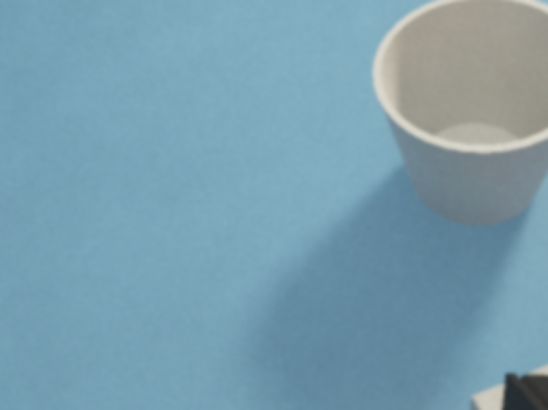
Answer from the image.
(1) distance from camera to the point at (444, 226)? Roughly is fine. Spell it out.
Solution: three hundred eighty-five millimetres
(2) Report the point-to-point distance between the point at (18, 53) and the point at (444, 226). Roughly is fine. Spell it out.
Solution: three hundred five millimetres
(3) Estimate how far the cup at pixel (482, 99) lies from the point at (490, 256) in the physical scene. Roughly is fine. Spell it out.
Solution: eighty millimetres
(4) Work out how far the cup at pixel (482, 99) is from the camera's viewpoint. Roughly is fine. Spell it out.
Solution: three hundred ninety-four millimetres
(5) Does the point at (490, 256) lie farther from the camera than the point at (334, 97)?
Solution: no
